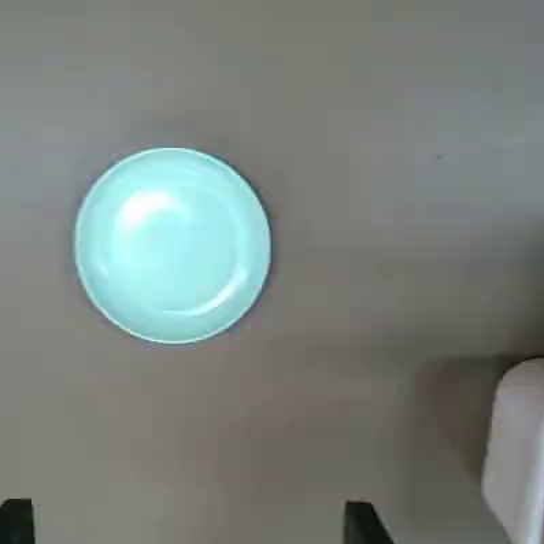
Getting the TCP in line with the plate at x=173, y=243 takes 1.9 inches to the left and 3.8 inches up.
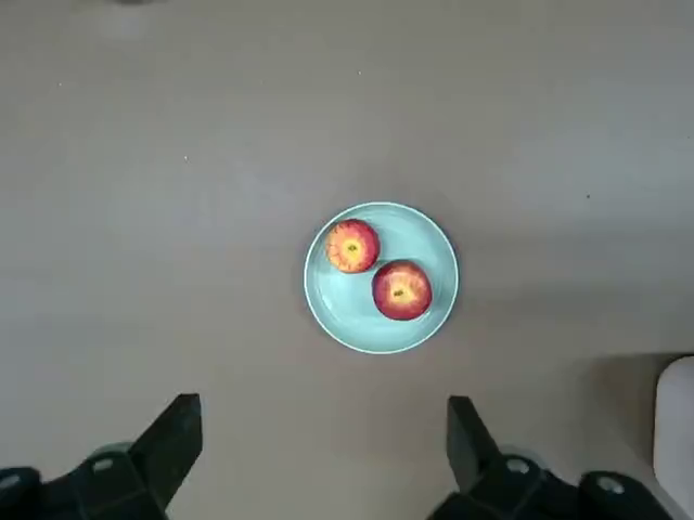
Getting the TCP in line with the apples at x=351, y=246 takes 0.2 inches to the right and 1.1 inches up.
